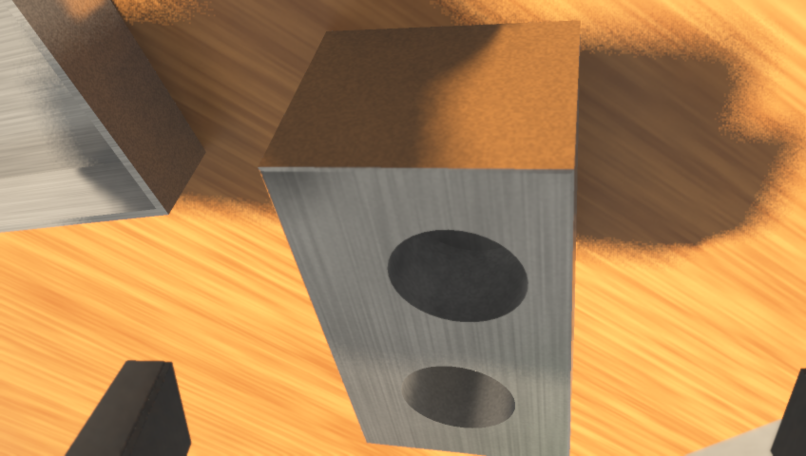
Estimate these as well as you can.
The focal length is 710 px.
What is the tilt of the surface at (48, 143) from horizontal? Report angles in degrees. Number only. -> 0
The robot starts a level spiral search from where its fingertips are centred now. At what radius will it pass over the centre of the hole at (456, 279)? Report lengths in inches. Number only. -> 0.5
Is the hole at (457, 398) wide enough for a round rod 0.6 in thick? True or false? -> true
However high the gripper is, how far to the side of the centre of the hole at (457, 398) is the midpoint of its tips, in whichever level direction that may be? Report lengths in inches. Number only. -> 1.3
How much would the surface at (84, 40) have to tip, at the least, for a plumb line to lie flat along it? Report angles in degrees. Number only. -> 0
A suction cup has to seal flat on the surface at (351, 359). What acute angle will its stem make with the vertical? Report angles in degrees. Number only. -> 0
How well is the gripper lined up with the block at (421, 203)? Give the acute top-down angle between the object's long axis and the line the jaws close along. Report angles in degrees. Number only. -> 82
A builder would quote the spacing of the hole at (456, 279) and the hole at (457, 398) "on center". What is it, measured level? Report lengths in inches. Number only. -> 1.7
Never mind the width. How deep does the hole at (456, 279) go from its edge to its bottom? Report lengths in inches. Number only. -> 0.8
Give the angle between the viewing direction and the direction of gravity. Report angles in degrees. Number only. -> 48
